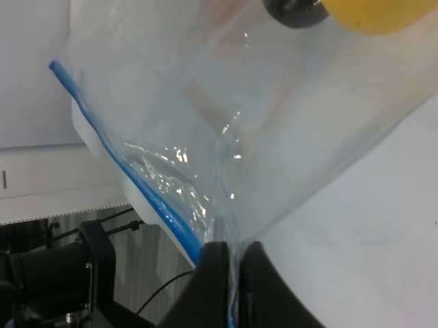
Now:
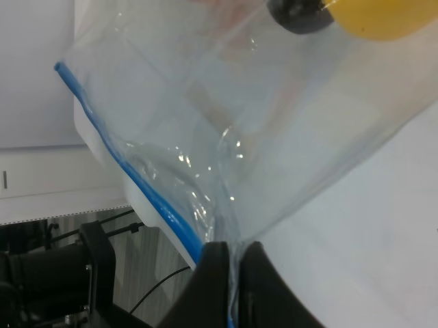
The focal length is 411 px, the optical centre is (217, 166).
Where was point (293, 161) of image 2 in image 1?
[291, 156]
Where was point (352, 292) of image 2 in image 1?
[352, 286]
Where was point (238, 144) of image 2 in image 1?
[237, 141]
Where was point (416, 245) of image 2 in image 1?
[415, 239]
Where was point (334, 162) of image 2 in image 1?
[332, 157]
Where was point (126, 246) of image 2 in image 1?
[127, 244]
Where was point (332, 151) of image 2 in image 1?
[329, 145]
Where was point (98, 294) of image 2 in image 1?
[99, 293]
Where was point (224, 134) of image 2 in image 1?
[223, 131]
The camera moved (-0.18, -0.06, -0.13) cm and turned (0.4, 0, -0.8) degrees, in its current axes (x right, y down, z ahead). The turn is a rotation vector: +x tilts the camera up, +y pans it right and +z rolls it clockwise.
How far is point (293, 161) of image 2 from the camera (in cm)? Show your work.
In image 1: (291, 156)
Lens distortion: small
With the camera's turn undone = (291, 156) rotated by (-0.4, 0, 0.8) degrees = (291, 160)
Shift in x = 291 - 293 = -2 px, too small to triangulate
Estimated depth ≈ 30.1 cm
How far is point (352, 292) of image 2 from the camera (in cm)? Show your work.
In image 1: (352, 286)
Lens distortion: small
With the camera's turn undone = (352, 286) rotated by (-0.4, 0, 0.8) degrees = (351, 291)
Shift in x = 351 - 352 = -1 px, too small to triangulate
Estimated depth ≈ 26.4 cm
